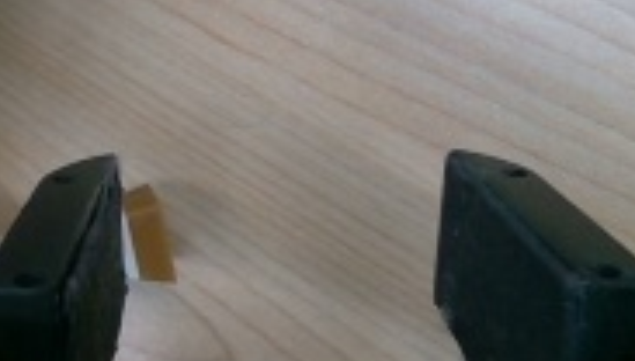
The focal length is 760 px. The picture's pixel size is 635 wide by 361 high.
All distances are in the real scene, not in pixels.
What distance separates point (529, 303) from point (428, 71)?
0.260ft

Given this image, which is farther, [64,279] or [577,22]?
[577,22]

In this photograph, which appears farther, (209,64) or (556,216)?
(209,64)

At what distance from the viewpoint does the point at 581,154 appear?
0.515ft

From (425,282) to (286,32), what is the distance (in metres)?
0.057

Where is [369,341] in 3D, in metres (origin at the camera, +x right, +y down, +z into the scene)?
(0.010, 0.032, 0.154)

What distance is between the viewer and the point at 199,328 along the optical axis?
0.151 meters

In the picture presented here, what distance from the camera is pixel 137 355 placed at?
150 millimetres

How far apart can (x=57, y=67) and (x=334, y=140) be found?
0.058m

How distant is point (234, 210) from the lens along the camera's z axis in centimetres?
15.0

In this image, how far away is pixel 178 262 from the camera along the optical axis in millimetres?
150

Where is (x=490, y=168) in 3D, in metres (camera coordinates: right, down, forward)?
(0.022, -0.002, 0.100)

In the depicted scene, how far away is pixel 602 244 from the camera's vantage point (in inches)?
3.17

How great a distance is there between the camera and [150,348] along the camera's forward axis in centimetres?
15.0

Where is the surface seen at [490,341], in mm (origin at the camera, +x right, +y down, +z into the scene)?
(20, 19, 92)

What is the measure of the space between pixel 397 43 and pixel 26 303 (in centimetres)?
10.2

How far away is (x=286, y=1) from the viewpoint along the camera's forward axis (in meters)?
0.150

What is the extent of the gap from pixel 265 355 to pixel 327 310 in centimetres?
1.5

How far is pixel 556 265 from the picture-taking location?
77mm
